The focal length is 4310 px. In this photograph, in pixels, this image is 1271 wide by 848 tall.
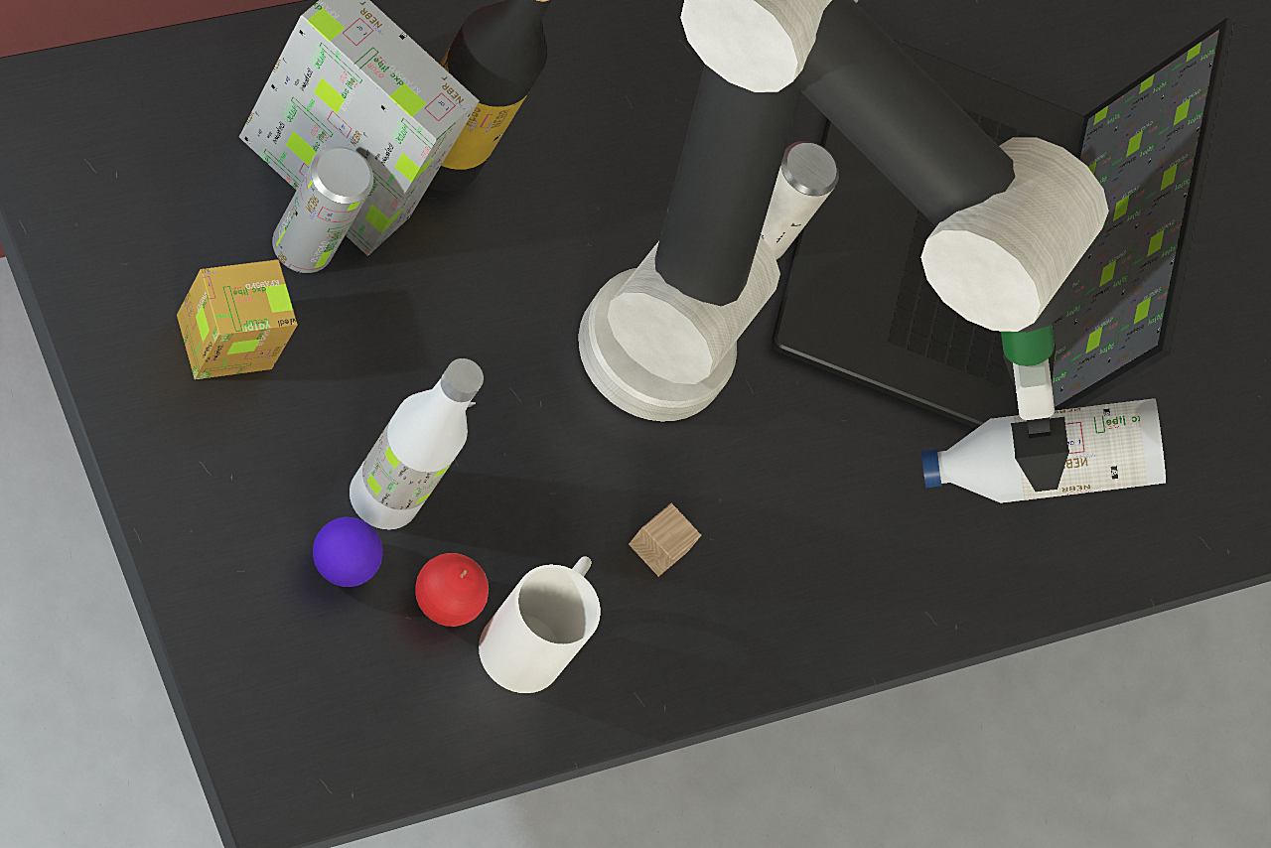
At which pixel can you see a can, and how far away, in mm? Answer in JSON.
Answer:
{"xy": [323, 210], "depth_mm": 3525}

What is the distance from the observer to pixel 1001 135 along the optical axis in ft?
12.812

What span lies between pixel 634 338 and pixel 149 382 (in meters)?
0.404

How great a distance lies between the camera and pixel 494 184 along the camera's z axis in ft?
12.211

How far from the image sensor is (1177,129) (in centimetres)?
376.3

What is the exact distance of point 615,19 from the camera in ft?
12.588

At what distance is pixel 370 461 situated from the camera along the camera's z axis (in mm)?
3492

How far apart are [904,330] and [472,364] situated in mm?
552

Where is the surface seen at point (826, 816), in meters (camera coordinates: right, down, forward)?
(0.192, 0.395, 4.334)

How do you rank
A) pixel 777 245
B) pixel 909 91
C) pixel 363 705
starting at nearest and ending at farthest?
pixel 909 91
pixel 363 705
pixel 777 245

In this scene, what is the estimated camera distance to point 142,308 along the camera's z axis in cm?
355.8

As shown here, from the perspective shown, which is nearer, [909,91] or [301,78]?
[909,91]

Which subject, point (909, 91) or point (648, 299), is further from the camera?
point (648, 299)

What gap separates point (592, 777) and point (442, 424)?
941 mm

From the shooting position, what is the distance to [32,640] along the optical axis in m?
4.135

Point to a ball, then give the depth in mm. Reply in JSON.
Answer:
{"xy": [348, 551], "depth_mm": 3464}

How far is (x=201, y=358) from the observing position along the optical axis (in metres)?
3.523

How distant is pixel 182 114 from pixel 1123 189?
0.831m

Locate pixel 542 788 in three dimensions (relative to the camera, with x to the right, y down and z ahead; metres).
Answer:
(-0.091, 0.359, 4.244)
